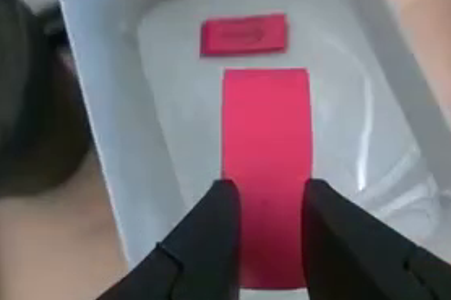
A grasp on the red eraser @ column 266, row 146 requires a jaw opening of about 17 mm.
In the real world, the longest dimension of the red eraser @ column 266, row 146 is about 46 mm.
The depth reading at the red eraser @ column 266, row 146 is 109 mm.
